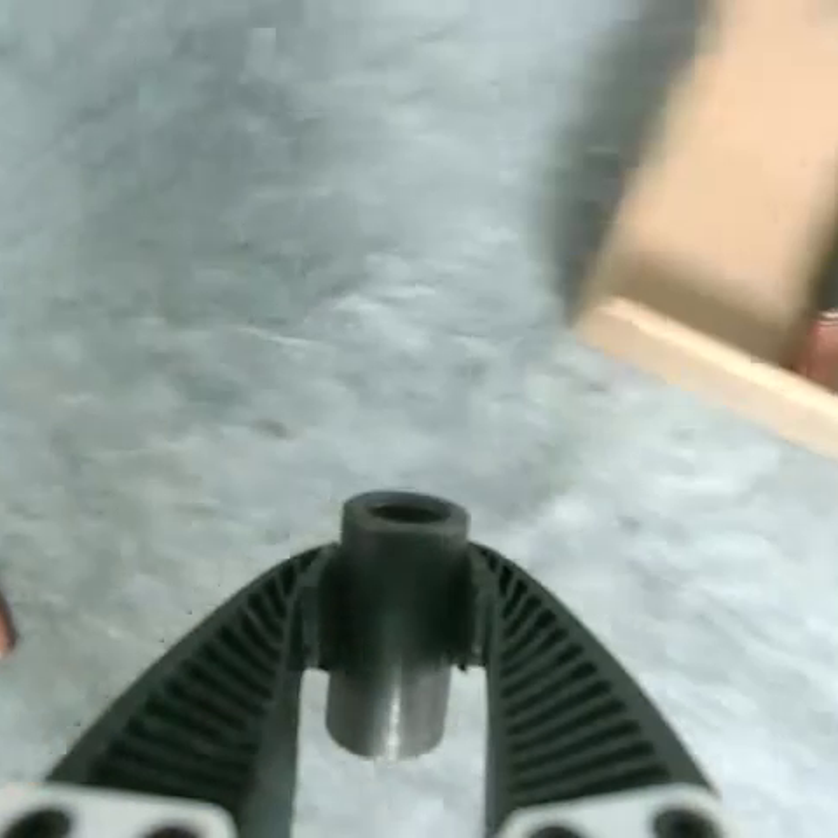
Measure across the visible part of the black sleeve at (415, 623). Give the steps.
True span ≈ 2.4 cm
Edge pixels: (314, 628), (476, 621)
Apparent span = √((476 − 314)² + (628 − 621)²) = 162 px
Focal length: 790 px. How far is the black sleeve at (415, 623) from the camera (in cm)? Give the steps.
Depth = focal length × true span / apparent span = 790 × 2.4 / 162 = 11.7 cm
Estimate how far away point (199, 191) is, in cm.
23.7
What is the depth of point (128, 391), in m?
0.238
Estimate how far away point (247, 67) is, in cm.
23.7
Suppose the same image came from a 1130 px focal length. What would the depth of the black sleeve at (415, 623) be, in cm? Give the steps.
Depth = focal length × true span / apparent span = 1130 × 2.4 / 162 = 16.7 cm
